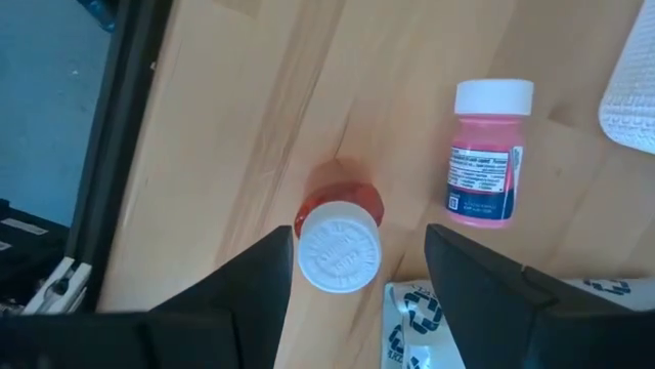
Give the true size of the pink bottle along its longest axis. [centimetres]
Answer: about 7.7 centimeters
